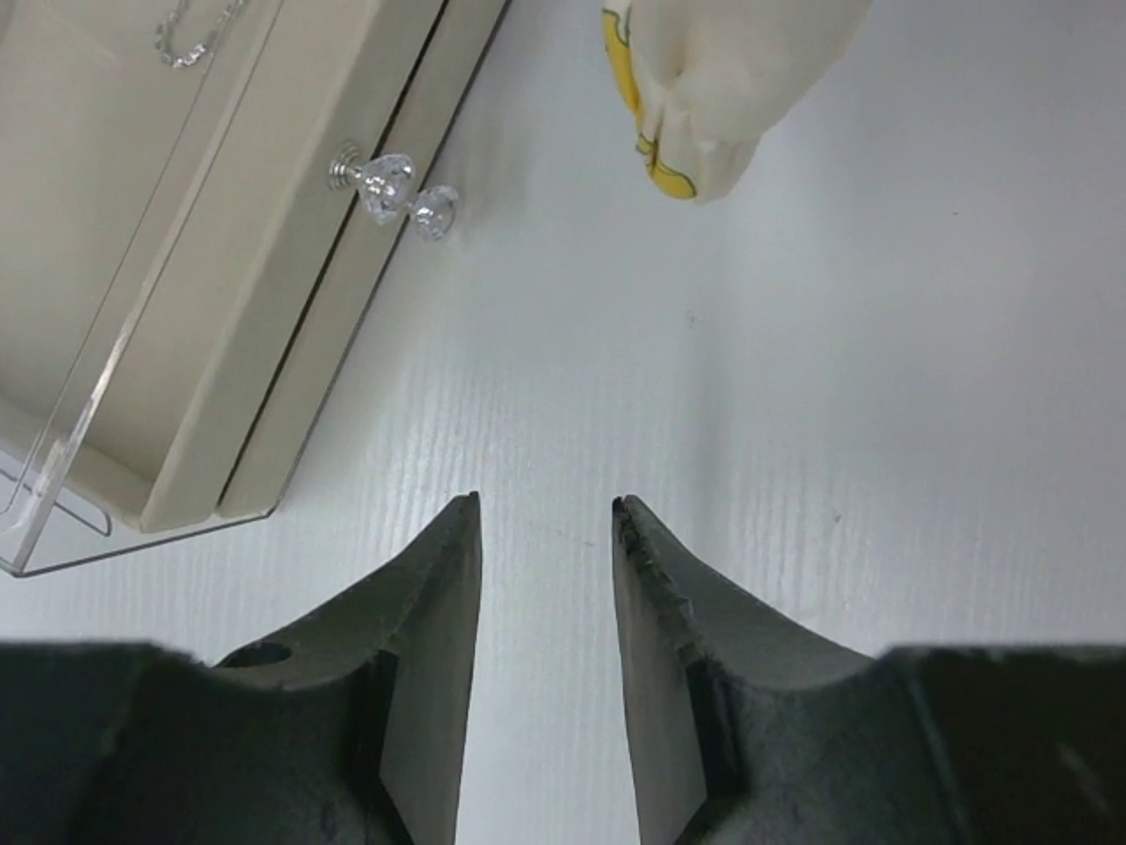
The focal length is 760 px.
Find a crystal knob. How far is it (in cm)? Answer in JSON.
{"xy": [382, 176], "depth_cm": 21.3}
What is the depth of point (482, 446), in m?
0.25
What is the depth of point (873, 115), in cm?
22.6
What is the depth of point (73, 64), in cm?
26.0
